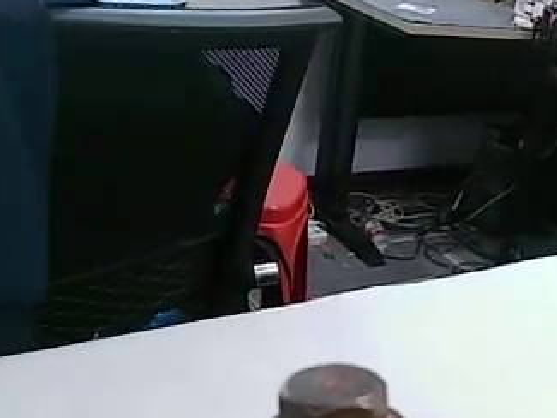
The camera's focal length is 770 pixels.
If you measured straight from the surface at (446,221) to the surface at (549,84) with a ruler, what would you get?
564 mm
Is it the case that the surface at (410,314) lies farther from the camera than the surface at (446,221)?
nope
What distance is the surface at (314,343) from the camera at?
592 mm
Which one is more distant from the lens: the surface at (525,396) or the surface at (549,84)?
the surface at (549,84)
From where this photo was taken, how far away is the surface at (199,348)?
573 mm
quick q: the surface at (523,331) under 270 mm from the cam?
nope
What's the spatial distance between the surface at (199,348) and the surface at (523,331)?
278 mm
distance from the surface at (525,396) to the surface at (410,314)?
133 mm
